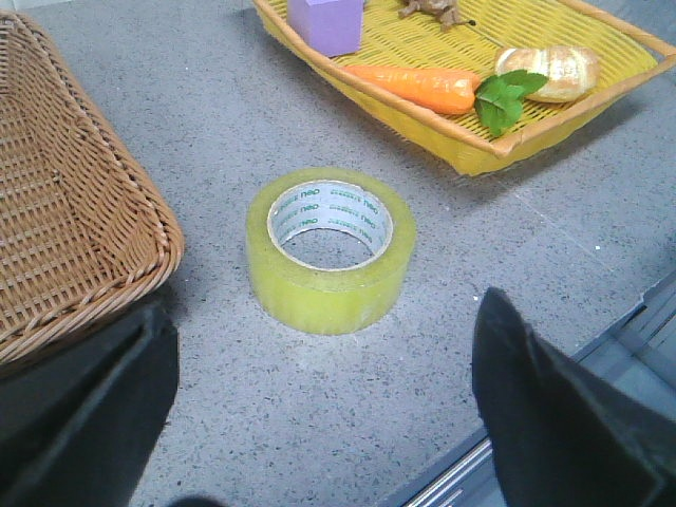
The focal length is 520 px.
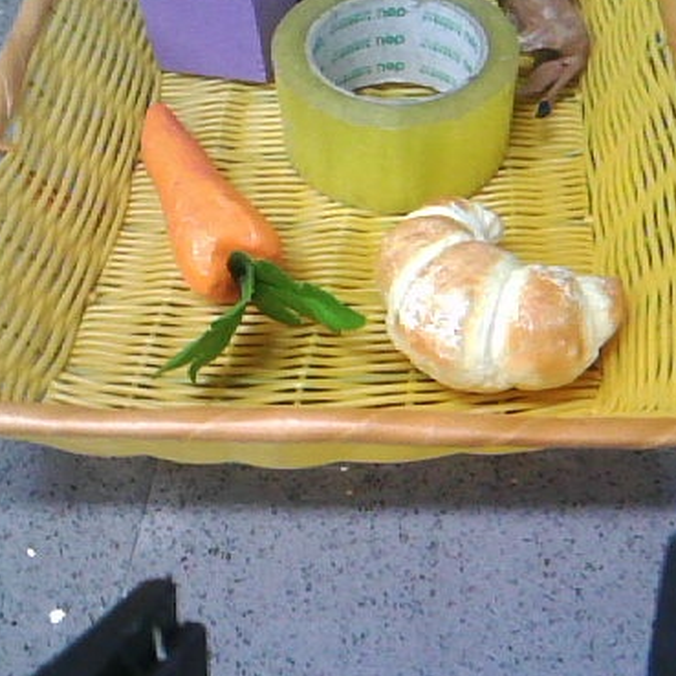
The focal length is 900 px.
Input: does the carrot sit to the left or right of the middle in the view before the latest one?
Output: right
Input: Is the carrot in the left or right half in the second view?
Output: left
